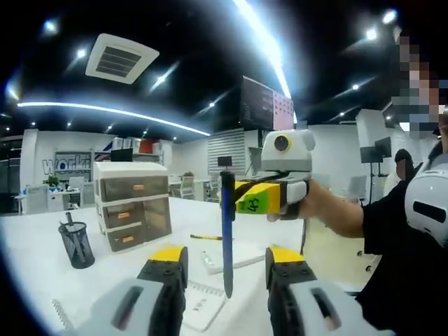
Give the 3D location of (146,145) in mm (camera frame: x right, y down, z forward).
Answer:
(-3059, -1231, 4923)

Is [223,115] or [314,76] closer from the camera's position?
[314,76]

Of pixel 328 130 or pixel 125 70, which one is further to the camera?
pixel 328 130

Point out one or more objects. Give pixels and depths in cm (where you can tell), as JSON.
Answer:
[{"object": "pencil", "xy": [205, 237], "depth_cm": 44.4}, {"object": "desk", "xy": [35, 259]}, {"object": "pen holder", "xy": [76, 244]}, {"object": "notebook", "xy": [199, 302], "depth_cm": 16.3}]

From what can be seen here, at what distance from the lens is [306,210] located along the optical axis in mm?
223

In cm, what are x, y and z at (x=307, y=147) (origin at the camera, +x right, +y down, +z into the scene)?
(11.6, -4.4, 19.1)

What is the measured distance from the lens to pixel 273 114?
97.4 centimetres

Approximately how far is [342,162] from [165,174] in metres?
4.889

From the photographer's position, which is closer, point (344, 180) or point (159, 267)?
point (159, 267)

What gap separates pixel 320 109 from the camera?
128.60 inches

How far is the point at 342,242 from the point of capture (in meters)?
1.436

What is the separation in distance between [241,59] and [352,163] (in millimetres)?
4212

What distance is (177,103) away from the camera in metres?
3.243

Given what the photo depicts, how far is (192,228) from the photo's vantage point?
530mm

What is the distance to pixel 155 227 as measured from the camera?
39.7 cm

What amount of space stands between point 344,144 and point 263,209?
5072 mm

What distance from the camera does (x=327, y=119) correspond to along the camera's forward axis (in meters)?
3.751

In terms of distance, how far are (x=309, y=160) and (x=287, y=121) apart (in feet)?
3.481
